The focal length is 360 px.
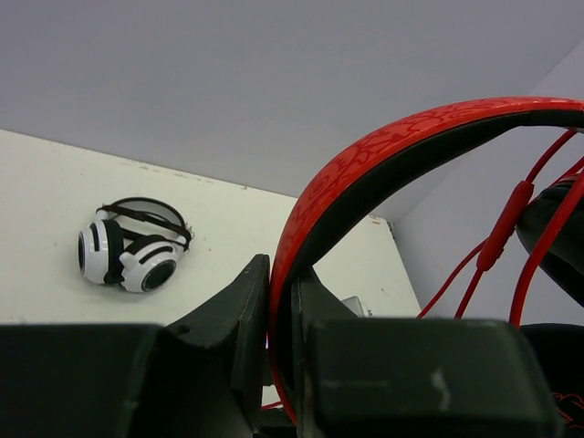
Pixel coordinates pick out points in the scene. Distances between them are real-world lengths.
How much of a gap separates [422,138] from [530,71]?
0.848 meters

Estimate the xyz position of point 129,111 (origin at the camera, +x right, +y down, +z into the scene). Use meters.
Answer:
(-0.318, -0.215, 0.681)

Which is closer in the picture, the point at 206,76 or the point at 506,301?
the point at 206,76

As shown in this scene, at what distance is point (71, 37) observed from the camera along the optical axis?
1.869ft

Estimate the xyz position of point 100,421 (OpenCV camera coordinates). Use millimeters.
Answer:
(-16, 16, 29)

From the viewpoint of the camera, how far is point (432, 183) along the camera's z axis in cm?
96.2

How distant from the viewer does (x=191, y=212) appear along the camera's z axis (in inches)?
29.30

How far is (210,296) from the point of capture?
0.644m

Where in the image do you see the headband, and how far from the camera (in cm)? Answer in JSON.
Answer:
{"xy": [383, 155], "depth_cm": 10.2}

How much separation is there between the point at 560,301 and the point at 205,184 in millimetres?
751

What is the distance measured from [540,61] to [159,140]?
80.8 centimetres

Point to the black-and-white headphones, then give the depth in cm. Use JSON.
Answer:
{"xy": [131, 246], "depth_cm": 53.2}

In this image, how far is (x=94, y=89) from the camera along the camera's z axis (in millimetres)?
638

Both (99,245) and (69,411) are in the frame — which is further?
(99,245)

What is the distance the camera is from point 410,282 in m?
0.977

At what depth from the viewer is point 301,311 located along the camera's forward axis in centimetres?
8.7

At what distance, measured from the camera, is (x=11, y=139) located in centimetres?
65.7

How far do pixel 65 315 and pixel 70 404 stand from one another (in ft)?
1.945
